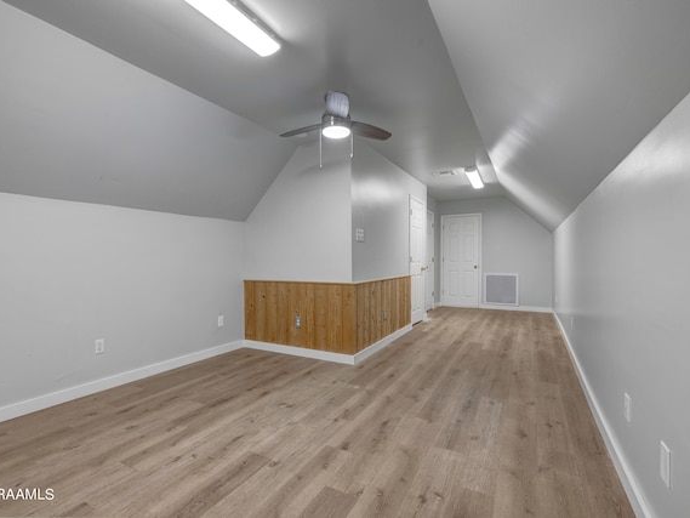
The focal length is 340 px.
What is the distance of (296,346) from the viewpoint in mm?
3992

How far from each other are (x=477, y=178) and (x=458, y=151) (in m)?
1.52

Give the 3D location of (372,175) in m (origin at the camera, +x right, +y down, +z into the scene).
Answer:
(0.33, -1.01, 4.17)

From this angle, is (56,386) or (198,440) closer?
(198,440)

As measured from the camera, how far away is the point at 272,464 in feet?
6.14

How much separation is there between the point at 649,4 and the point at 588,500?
6.32 feet

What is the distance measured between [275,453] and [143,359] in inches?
78.0

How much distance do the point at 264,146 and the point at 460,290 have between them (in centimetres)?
572

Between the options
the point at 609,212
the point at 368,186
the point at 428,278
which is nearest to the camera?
the point at 609,212

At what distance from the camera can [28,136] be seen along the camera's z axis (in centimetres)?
218

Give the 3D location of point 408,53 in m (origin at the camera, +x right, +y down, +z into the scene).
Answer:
(0.39, -1.27, 2.14)

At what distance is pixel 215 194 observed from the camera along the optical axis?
3685 mm

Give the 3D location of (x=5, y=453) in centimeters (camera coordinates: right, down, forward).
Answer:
(-198, 113, 194)

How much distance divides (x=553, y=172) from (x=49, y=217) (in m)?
3.99

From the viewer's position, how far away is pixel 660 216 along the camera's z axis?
131 cm

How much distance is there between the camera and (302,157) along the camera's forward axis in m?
4.01

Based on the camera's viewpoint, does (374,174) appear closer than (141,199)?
No

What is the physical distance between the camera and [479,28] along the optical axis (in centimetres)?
150

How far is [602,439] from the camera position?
214 centimetres

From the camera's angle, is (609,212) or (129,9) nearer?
(129,9)

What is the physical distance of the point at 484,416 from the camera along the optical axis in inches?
97.5

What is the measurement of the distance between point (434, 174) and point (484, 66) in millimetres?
3537

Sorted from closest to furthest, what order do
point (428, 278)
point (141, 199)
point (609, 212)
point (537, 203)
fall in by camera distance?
1. point (609, 212)
2. point (141, 199)
3. point (537, 203)
4. point (428, 278)
